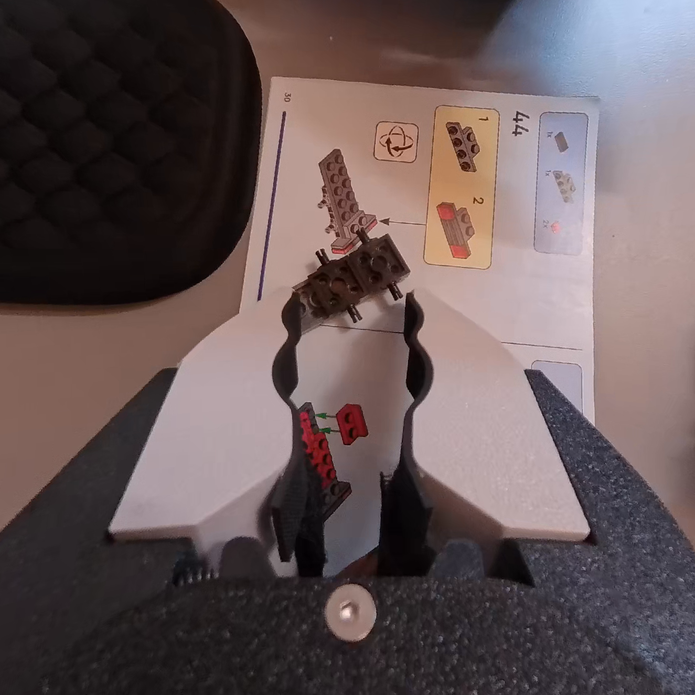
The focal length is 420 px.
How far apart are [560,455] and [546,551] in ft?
0.062

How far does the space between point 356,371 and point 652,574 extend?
3.96 inches

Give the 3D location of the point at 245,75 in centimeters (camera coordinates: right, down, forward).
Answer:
(-3.8, -10.1, 15.0)

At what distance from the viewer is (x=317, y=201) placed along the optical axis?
0.512 feet

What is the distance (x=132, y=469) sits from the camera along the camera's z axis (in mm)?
74

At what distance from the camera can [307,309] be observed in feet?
0.490

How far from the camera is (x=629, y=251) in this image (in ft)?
0.493

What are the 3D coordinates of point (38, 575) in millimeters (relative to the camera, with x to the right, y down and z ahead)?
(-41, 30, 60)

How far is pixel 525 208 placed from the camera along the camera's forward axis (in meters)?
0.153

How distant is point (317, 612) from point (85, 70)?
18.0 centimetres

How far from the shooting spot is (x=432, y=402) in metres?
0.085

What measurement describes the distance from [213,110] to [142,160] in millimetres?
30

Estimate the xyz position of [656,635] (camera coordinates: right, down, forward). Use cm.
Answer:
(3.8, 3.5, 5.3)

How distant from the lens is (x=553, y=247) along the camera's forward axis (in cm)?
15.1

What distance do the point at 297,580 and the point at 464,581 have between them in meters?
0.021

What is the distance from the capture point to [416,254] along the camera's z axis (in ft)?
0.501

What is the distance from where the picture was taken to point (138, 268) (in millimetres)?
141

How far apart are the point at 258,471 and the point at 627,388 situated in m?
0.134
